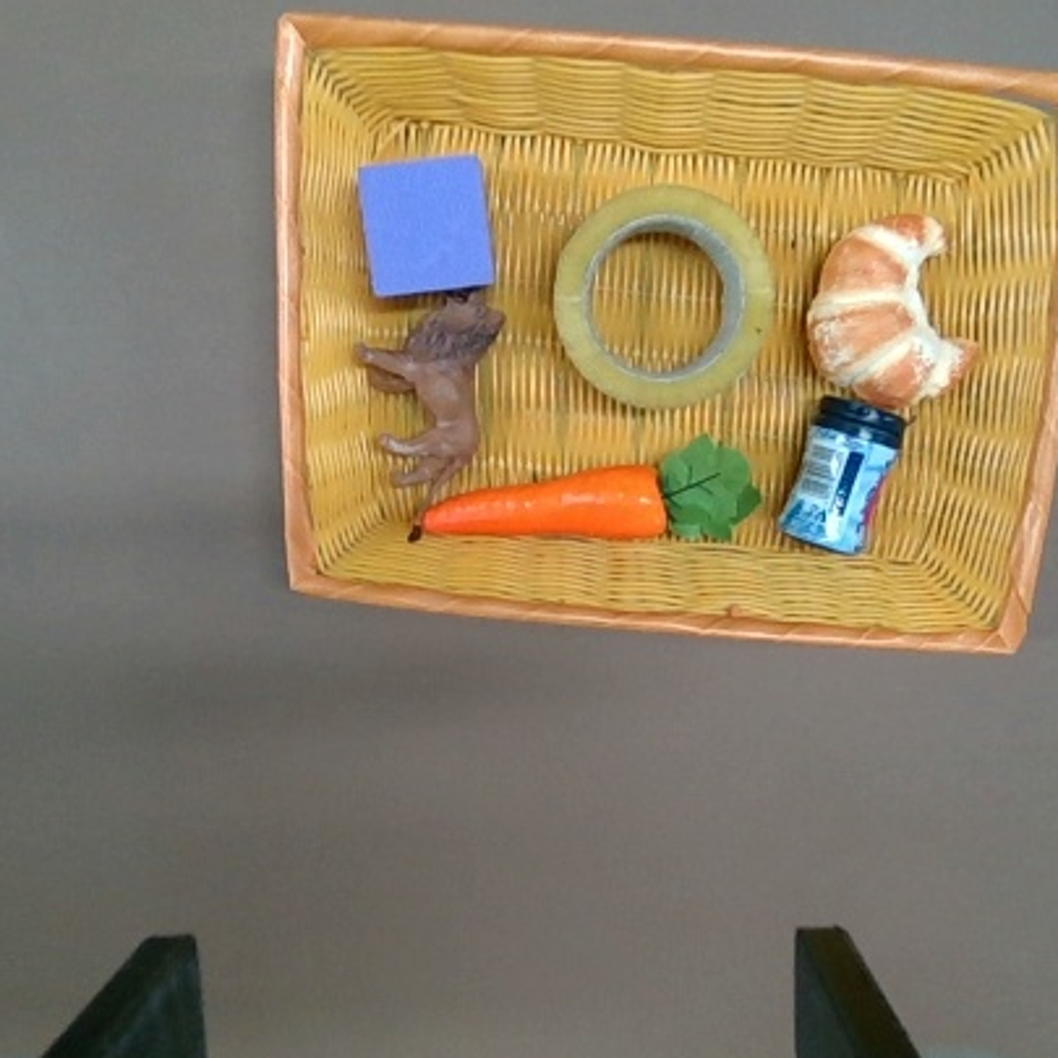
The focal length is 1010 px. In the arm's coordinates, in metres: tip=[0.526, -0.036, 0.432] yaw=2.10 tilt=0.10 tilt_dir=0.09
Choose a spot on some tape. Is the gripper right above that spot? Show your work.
Tape: at (651, 210)
Where the gripper would land: (571, 535)
Offset right in the picture: about 0.043 m
Offset up in the picture: about 0.168 m
Picture right, in the arm's axes = (cos(yaw), sin(yaw)) = (cos(2.10), sin(2.10)) = (-0.505, 0.863)
Picture up, in the arm's axes = (-sin(yaw), cos(yaw)) = (-0.863, -0.505)
Move = offset right * picture right + offset up * picture up = 0.043 * (-0.505, 0.863) + 0.168 * (-0.863, -0.505) = (-0.167, -0.048) m
Goal = tip + move = (0.526, -0.036) + (-0.167, -0.048) = (0.359, -0.084) m
Length of the move = sqrt((-0.167)^2 + (-0.048)^2) = 0.174 m
Lined up (within 0.02 m)? 0.174 >= 0.02, so no
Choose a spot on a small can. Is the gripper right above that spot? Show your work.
Small can: at (855, 437)
Where the gripper would land: (571, 535)
Offset right in the picture: about 0.150 m
Offset up in the picture: about 0.055 m
Picture right, in the arm's axes = (cos(yaw), sin(yaw)) = (cos(2.10), sin(2.10)) = (-0.505, 0.863)
Picture up, in the arm's axes = (-sin(yaw), cos(yaw)) = (-0.863, -0.505)
Move = offset right * picture right + offset up * picture up = 0.150 * (-0.505, 0.863) + 0.055 * (-0.863, -0.505) = (-0.123, 0.102) m
Goal = tip + move = (0.526, -0.036) + (-0.123, 0.102) = (0.403, 0.066) m
Length of the move = sqrt((-0.123)^2 + 0.102^2) = 0.160 m
Lined up (within 0.02 m)? 0.160 >= 0.02, so no
